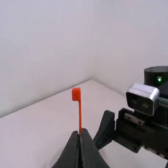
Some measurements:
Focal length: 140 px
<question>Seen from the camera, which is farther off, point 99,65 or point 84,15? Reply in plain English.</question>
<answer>I'd go with point 99,65.</answer>
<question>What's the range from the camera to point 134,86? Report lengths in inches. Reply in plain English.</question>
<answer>Estimated at 8.7 inches.</answer>
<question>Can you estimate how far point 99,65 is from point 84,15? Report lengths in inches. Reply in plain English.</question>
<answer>roughly 16.0 inches</answer>
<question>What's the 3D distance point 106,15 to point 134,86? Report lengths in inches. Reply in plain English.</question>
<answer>Close to 31.7 inches.</answer>
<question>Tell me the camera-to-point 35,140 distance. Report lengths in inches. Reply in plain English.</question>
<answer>That's 19.0 inches.</answer>
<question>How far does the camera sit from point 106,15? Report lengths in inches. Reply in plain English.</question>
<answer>Looks like 35.4 inches.</answer>
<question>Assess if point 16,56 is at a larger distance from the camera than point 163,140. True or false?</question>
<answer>true</answer>
